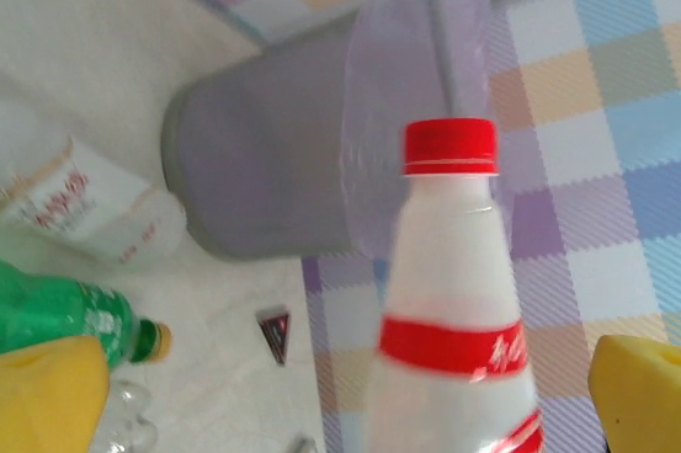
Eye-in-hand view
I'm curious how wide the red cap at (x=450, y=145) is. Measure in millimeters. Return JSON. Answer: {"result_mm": 17}
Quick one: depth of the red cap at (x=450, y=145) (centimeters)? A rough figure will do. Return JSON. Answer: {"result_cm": 15}
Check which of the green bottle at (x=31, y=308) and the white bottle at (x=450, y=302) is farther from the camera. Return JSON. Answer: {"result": "green bottle"}
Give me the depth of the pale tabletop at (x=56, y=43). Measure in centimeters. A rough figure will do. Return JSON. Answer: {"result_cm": 38}
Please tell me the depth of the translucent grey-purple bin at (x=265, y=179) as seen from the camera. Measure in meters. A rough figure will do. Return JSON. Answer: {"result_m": 0.41}
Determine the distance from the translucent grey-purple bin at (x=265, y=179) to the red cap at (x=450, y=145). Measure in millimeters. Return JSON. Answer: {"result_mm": 285}
